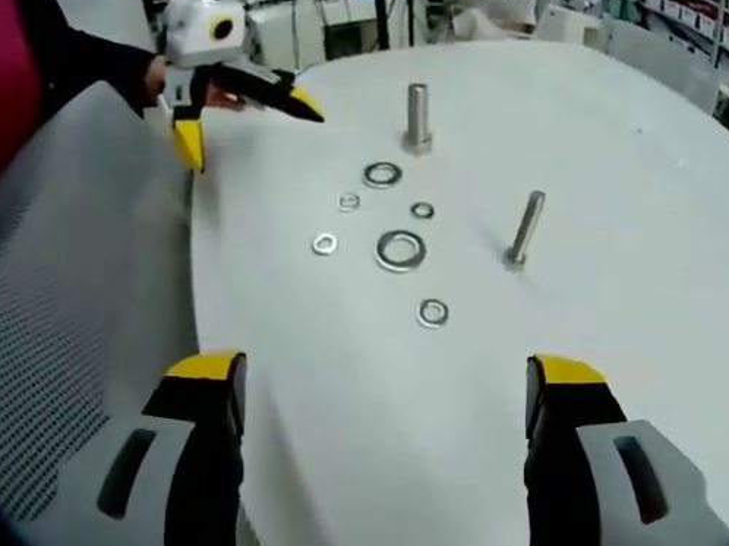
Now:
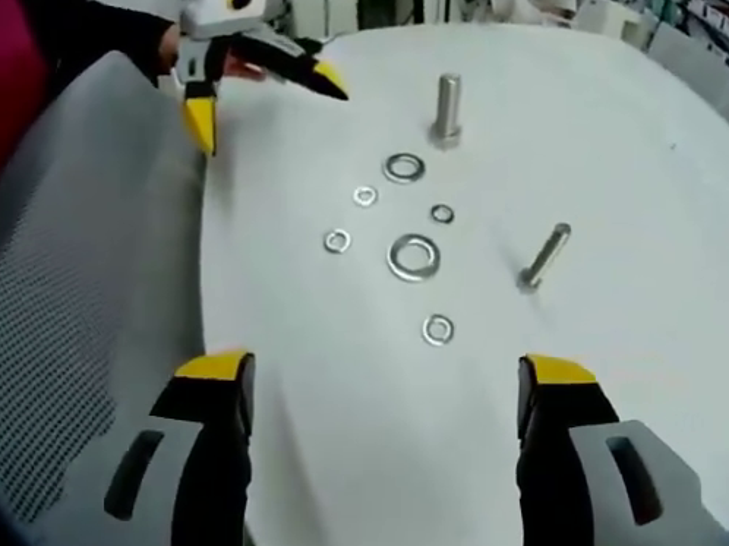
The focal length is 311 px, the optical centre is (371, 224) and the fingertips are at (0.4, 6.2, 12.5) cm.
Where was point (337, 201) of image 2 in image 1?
[321, 209]
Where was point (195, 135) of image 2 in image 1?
[184, 154]
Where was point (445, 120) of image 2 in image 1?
[417, 128]
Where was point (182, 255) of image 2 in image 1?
[173, 278]
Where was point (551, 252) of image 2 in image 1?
[529, 222]
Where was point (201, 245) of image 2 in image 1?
[191, 261]
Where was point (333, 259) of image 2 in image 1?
[321, 261]
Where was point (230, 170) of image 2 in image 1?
[216, 192]
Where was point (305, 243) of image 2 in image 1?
[292, 250]
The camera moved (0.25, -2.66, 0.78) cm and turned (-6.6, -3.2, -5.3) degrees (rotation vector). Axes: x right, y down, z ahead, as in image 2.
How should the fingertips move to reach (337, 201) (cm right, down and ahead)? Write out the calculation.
In image 1: (321, 209)
Lens distortion: small
With the camera's turn undone = (321, 209) rotated by (6.6, 3.2, 5.3) degrees = (341, 169)
Parallax in y = 169 - 201 = -32 px
Pixels from centre = 169 - 224 = -55 px
Depth = (focal length * move down - pixels from centre * move ahead) / parallax = (311 * (-2.66) - (-55) * 0.78) / (-32) = (-827.26 - (-42.9)) / (-32) = -784.36 / (-32) = 24.5 cm
Right of the camera = (x - centre x) * depth / focal length = (337 - 371) * 24.5 / 311 = -2.7 cm
Down from the camera = (y - centre y) * depth / focal length = (201 - 224) * 24.5 / 311 = -1.8 cm
Offset = (right, down, depth) - fingertips = (-2.7, -1.8, 24.5) - (0.4, 6.2, 12.5) = (-3.1, -8.0, 12.0) cm
Would closing now pinch that exact spot? no
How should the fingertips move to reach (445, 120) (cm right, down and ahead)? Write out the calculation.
In image 1: (417, 128)
Lens distortion: small
With the camera's turn undone = (417, 128) rotated by (6.6, 3.2, 5.3) degrees = (448, 92)
Parallax in y = 92 - 120 = -28 px
Pixels from centre = 92 - 224 = -132 px
Depth = (focal length * move down - pixels from centre * move ahead) / parallax = (311 * (-2.66) - (-132) * 0.78) / (-28) = (-827.26 - (-102.96)) / (-28) = -724.3 / (-28) = 25.9 cm
Right of the camera ~ 6.5 cm
Down from the camera ~ -9.1 cm
Offset = (right, down, depth) - fingertips = (6.5, -9.1, 25.9) - (0.4, 6.2, 12.5) = (6.1, -15.3, 13.4) cm
Would closing now pinch that exact spot? no
